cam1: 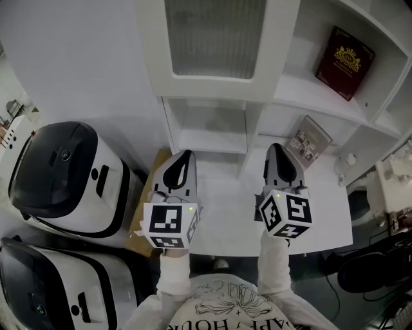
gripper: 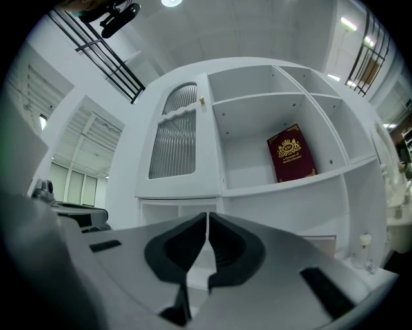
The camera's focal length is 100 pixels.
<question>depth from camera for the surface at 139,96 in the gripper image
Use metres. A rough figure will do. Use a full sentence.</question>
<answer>Measured from the camera, the surface at 139,96 in the gripper image is 1.67m away.</answer>
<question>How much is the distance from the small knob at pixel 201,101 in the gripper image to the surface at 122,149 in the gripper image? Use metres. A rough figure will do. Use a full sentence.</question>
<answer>Taking depth into account, the small knob at pixel 201,101 in the gripper image and the surface at 122,149 in the gripper image are 1.23m apart.</answer>
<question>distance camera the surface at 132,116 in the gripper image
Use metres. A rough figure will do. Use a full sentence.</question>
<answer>The distance between the lens and the surface at 132,116 in the gripper image is 1.26m.</answer>
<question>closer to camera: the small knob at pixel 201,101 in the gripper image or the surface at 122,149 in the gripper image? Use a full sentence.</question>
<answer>Between the surface at 122,149 in the gripper image and the small knob at pixel 201,101 in the gripper image, the nearer to the camera turns out to be the small knob at pixel 201,101 in the gripper image.</answer>
